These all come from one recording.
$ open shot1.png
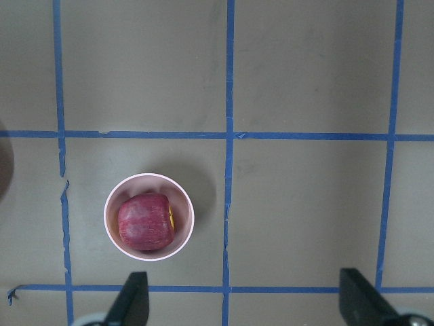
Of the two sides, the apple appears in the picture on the left.
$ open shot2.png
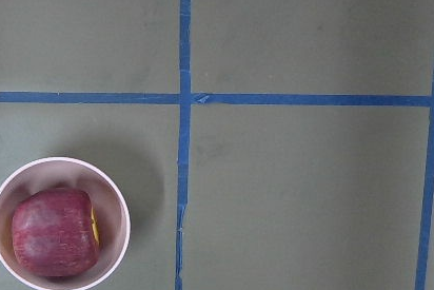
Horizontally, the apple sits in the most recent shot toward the left.
